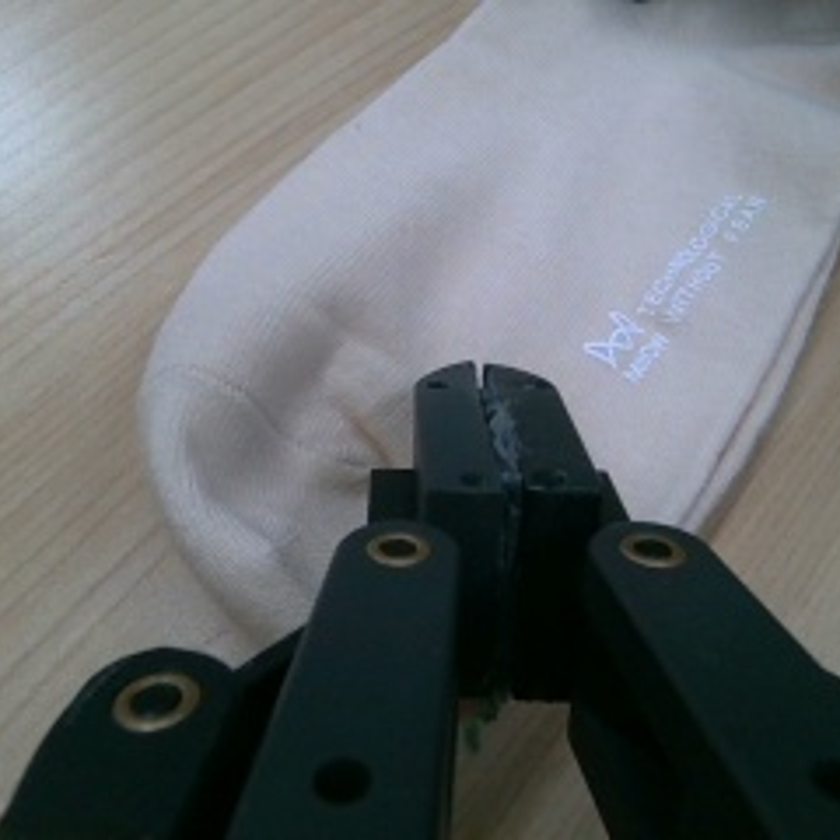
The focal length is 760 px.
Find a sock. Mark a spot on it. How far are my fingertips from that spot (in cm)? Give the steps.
Where the fingertips would meet: pixel (467, 470), depth ≈ 11.4 cm
Sock: pixel (565, 218), depth ≈ 13.5 cm
Ahead = object depth - fingertip depth = 13.5 - 11.4 = 2.1 cm
Right of the fingertips ≈ 1.9 cm
Down from the fingertips ≈ -4.3 cm
Distance = sqrt(ahead^2 + right^2 + down^2) = sqrt(2.1^2 + 1.9^2 + (-4.3)^2) = 5.1 cm
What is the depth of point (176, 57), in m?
0.16
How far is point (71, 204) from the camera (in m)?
0.14
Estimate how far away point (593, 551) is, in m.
0.07
